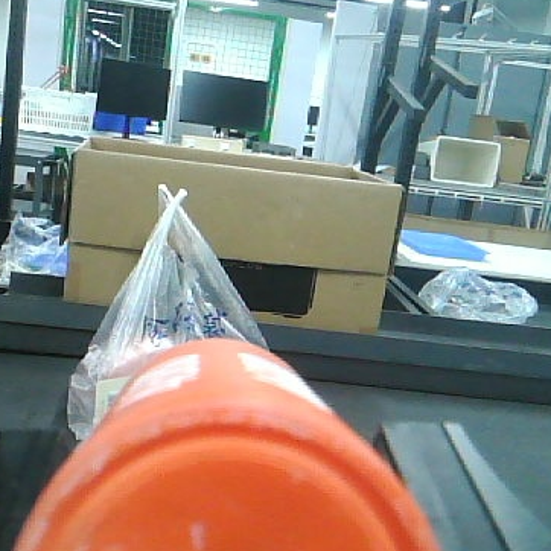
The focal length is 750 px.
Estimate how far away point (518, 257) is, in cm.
244.4
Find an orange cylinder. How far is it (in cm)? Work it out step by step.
Position in the image: (227, 536)
Endpoints: (38, 498), (413, 498)
Size in pixels = 413 − 38 = 375 px
Actual size ≈ 3.8 cm
Distance from the camera = focal length × actual size ÷ size in pixels = 750 × 3.8 ÷ 375 = 7.6 cm
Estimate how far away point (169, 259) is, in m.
0.855
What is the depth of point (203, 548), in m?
0.075
